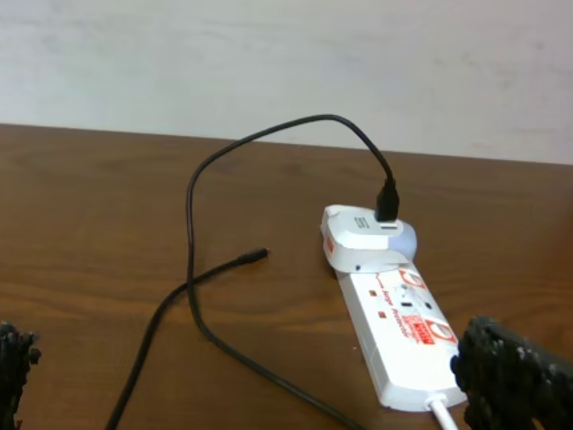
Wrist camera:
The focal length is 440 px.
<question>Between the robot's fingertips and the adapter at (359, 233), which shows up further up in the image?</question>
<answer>the adapter at (359, 233)</answer>
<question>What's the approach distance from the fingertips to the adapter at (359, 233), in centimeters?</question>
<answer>23.5</answer>
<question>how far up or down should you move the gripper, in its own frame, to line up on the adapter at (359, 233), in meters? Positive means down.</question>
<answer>0.092</answer>
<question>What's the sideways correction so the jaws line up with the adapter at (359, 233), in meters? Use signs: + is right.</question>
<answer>0.100</answer>
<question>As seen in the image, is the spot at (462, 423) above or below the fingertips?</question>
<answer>below</answer>
